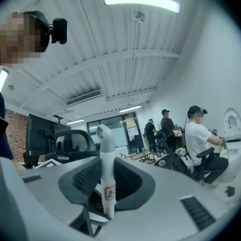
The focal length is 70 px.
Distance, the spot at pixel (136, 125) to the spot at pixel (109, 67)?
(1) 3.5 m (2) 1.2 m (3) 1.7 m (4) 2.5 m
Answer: 1
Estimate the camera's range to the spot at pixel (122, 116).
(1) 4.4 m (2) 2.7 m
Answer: 1
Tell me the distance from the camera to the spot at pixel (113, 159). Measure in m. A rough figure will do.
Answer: 0.1 m
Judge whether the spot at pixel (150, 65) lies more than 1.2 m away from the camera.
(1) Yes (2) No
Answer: 1
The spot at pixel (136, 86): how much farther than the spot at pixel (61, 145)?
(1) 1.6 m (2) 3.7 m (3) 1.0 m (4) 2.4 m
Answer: 4
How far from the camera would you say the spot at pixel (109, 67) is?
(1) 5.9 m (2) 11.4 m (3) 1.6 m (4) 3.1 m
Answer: 3
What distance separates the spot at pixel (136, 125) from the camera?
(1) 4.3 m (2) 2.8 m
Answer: 1
